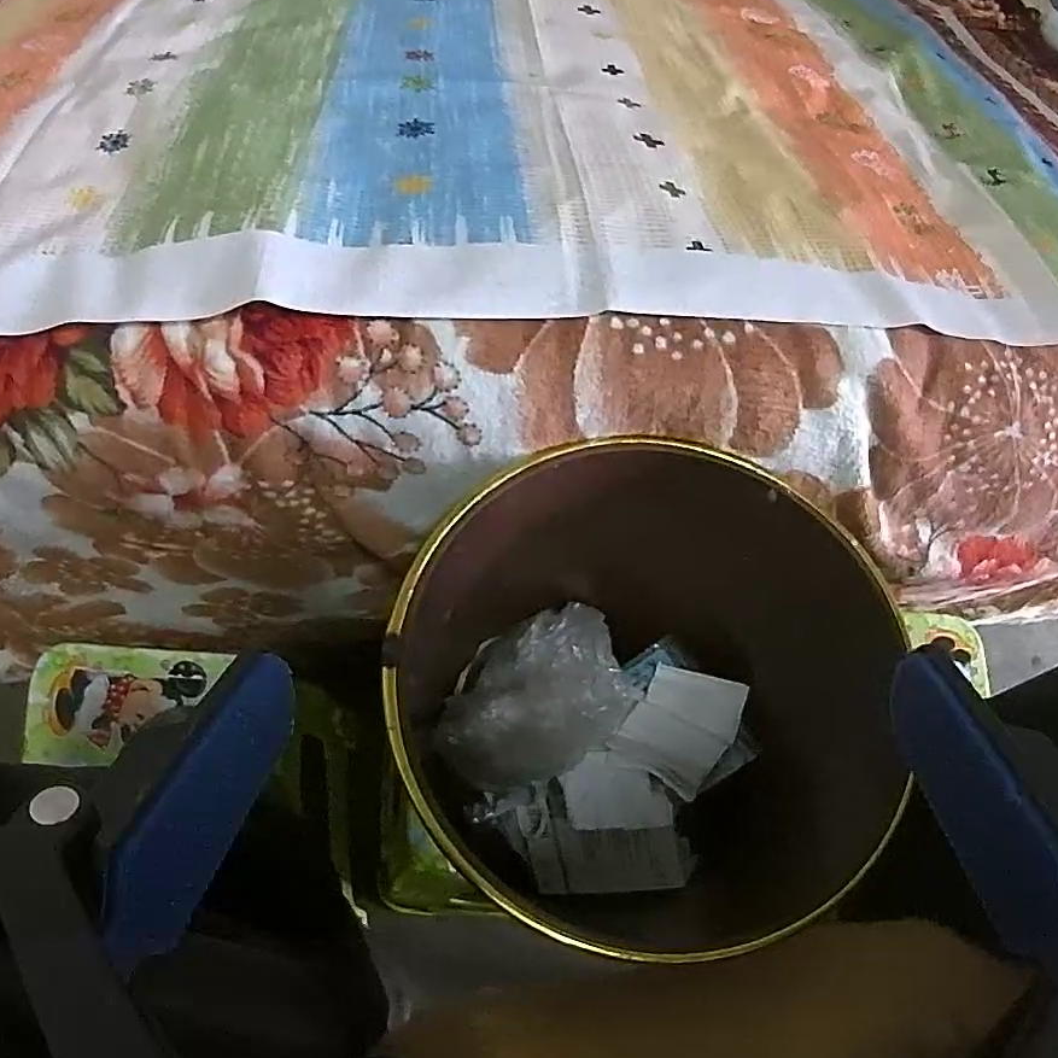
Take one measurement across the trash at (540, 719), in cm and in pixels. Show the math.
Physical size ≈ 8.7 cm
Endpoints: (492, 639), (569, 768)
Size in the image = √((569 − 492)² + (768 − 639)²) = 150 px
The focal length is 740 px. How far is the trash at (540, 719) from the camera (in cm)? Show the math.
Depth = focal length × physical size / size in the image = 740 × 8.7 / 150 = 42.9 cm
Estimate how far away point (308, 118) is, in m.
0.385
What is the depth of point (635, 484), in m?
0.379
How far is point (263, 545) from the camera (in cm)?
38.1
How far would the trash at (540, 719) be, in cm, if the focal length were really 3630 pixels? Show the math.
Depth = focal length × physical size / size in the image = 3630 × 8.7 / 150 = 210.5 cm
